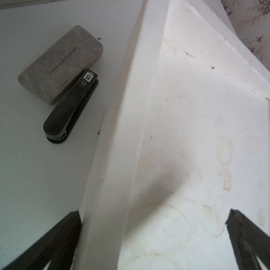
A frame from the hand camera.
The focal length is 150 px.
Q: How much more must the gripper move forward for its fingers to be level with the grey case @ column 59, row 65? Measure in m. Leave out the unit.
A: 0.251
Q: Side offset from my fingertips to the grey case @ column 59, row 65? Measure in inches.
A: 7.2 to the left
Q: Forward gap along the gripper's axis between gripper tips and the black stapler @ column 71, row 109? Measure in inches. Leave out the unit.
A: 7.7
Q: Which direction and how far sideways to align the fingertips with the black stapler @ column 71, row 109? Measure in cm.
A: 15.0 to the left
